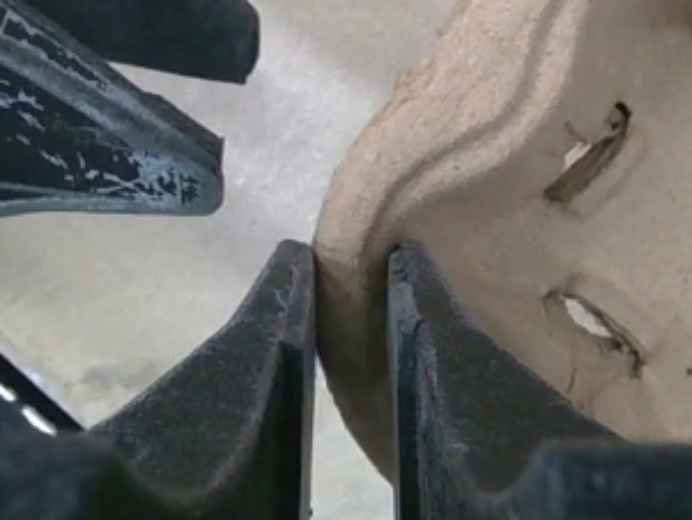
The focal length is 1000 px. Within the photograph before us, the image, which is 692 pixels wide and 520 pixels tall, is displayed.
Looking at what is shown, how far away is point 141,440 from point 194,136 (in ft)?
0.27

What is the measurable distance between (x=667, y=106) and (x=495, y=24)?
0.134 feet

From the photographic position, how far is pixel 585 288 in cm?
16.4

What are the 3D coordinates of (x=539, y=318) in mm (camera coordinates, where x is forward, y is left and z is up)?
(160, -31, -9)

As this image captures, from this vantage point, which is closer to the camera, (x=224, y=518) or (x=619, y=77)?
(x=224, y=518)

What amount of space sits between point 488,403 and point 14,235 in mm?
233

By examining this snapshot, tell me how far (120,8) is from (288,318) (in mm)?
87

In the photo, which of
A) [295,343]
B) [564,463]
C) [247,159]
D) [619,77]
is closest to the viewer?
[564,463]

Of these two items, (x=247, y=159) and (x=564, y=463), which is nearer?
(x=564, y=463)

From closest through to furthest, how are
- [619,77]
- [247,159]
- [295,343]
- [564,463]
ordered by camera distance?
[564,463], [295,343], [619,77], [247,159]

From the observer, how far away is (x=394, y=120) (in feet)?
0.45

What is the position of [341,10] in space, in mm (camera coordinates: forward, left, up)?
(242, 1, 62)

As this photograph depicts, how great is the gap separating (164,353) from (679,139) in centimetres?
16.6

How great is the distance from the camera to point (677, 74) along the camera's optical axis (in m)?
0.15

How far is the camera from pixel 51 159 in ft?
0.51

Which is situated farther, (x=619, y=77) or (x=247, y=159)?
(x=247, y=159)

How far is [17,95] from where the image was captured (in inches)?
5.69

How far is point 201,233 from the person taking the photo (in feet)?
0.88

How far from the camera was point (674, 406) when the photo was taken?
16.3 cm

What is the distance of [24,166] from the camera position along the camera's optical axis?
0.16m

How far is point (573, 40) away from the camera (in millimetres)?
133

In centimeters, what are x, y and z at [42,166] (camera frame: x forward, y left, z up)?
(15.6, 4.7, 1.5)

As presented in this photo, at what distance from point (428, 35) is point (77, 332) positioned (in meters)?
0.13
